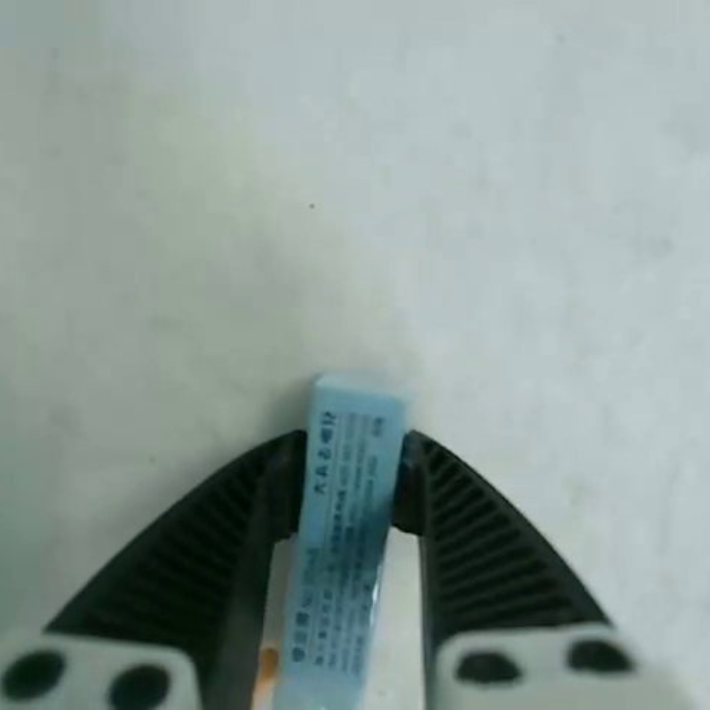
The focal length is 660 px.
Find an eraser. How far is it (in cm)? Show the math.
Position in the image: (340, 534)
Edge pixels: (297, 541), (384, 552)
Apparent size = sqrt((384 - 297)**2 + (552 - 541)**2) = 88 px
Physical size ~ 1.6 cm
Depth = focal length * physical size / apparent size = 660 * 1.6 / 88 = 12.0 cm
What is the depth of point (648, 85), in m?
0.141
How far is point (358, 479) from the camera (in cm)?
12.3
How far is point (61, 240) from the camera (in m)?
0.142
